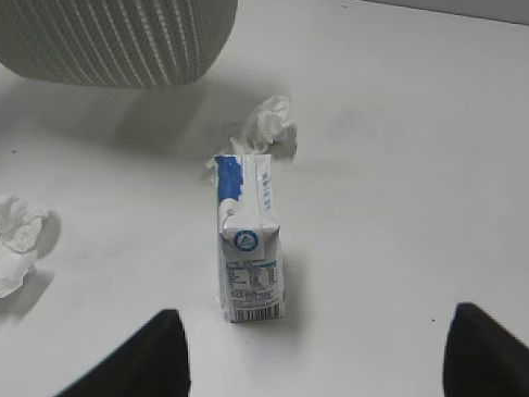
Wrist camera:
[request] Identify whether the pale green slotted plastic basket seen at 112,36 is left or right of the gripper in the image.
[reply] left
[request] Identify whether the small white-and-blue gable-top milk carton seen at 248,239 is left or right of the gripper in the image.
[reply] left
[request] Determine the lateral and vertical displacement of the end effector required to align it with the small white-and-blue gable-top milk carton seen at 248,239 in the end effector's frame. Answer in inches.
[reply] left 1.4 inches / down 1.8 inches
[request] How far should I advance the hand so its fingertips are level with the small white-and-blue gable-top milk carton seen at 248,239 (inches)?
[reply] 6.4 inches
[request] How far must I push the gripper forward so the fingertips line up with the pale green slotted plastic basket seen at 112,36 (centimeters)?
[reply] 30.8 centimeters
